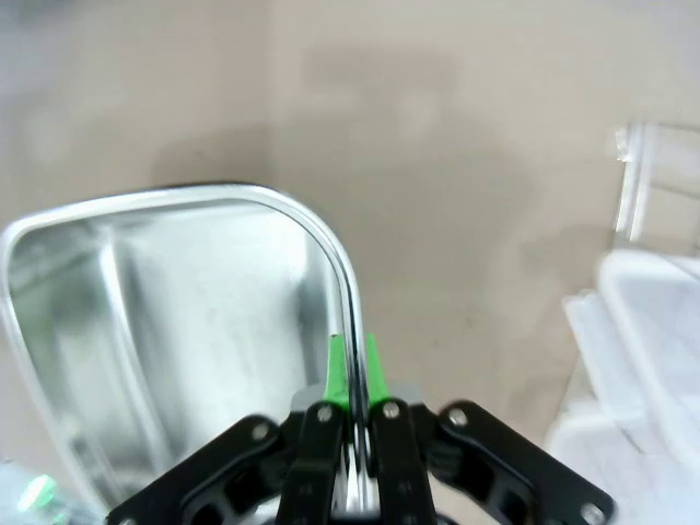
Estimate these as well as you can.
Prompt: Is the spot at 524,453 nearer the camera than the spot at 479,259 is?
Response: Yes.

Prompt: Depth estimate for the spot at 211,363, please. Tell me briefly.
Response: Roughly 0.229 m from the viewpoint.

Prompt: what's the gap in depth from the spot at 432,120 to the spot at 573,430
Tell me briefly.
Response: Approximately 0.047 m.

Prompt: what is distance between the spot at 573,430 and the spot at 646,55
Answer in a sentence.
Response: They're about 0.274 m apart.

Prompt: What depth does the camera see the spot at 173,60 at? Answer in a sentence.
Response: I'd estimate 0.197 m.

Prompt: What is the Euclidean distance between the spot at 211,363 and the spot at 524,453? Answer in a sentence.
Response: I'd say 0.194 m.

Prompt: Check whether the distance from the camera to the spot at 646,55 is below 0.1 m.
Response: No.

